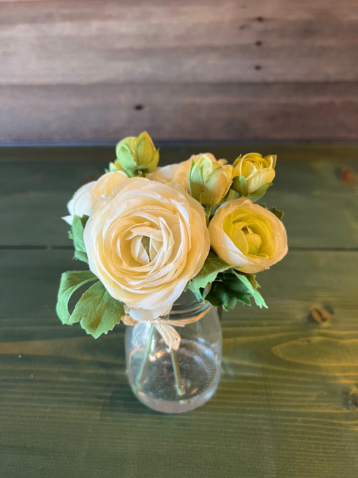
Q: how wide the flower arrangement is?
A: My estimate is 5.5 inches.
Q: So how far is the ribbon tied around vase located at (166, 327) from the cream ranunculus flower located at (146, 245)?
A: It comes to 3.4 inches.
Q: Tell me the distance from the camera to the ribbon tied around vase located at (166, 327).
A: The camera is 15.3 inches from the ribbon tied around vase located at (166, 327).
